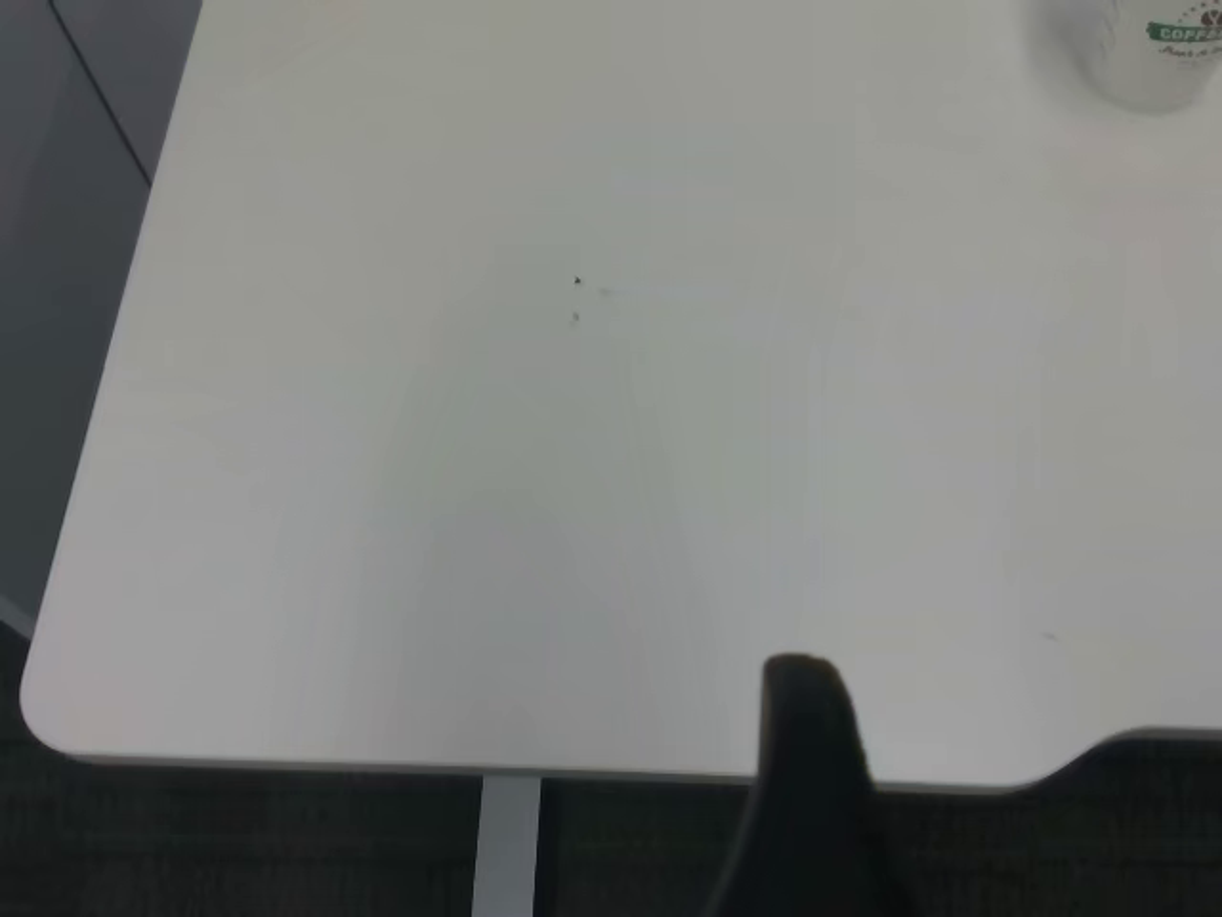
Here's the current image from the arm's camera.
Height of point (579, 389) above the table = 0.0 centimeters
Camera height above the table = 46.3 centimeters
